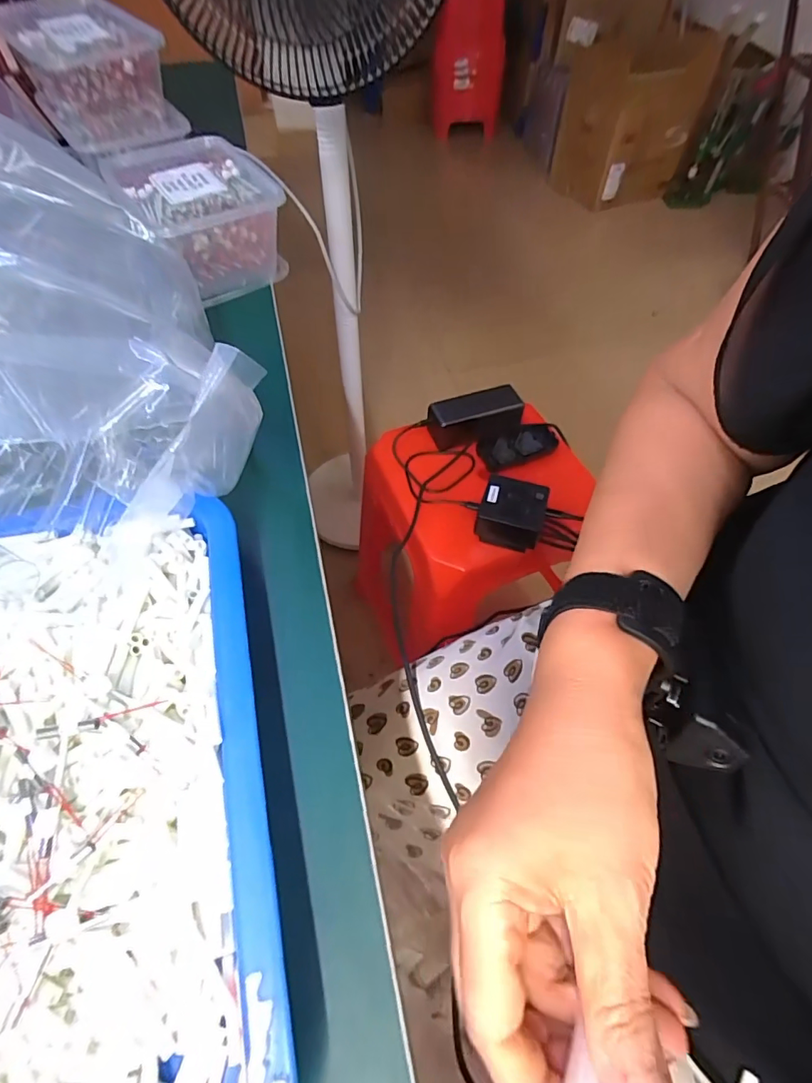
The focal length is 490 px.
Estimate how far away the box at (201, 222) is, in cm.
45.7
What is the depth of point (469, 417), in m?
0.676
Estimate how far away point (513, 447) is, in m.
0.685
